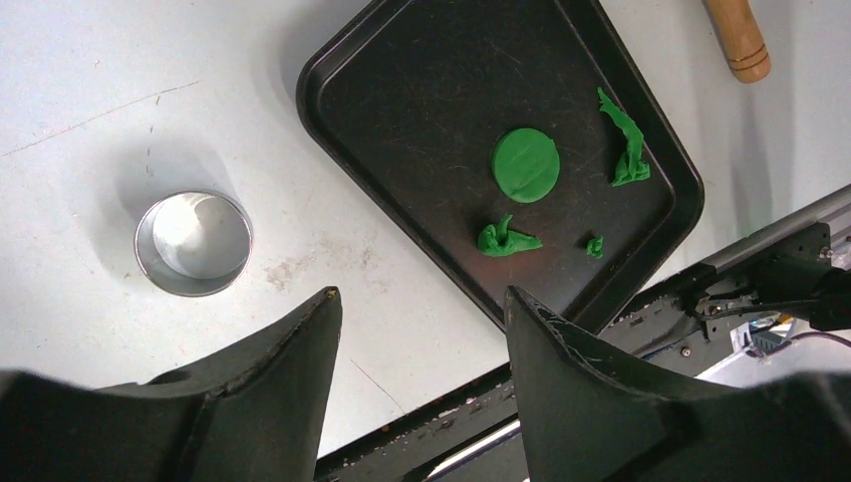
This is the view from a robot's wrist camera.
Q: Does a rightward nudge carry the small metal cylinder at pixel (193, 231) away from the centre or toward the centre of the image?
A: toward the centre
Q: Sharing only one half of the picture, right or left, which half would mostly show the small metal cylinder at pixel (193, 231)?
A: left
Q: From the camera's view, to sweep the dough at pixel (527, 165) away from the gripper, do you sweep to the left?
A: no
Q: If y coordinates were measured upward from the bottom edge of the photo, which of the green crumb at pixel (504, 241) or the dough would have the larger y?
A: the dough
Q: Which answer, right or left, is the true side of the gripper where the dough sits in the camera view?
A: right
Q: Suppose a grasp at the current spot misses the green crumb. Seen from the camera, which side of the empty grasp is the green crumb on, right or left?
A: right
